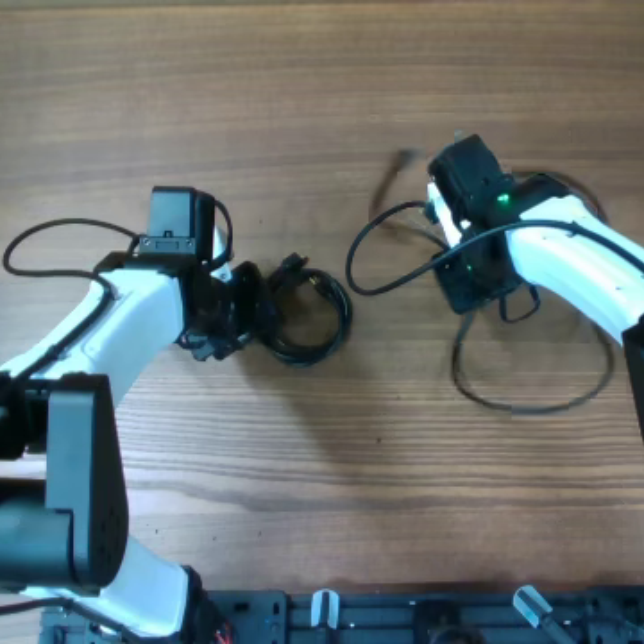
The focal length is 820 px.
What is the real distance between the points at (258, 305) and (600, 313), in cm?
37.4
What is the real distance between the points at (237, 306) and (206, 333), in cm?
4.1
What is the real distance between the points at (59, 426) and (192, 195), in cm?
32.6
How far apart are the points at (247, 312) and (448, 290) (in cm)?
20.5
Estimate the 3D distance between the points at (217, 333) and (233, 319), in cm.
2.1
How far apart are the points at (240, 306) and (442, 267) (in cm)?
20.9
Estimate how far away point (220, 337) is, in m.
0.81
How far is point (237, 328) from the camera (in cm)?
81.5
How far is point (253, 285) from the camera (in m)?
0.83
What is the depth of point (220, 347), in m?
0.83
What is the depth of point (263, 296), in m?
0.82
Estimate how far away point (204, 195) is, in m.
0.75
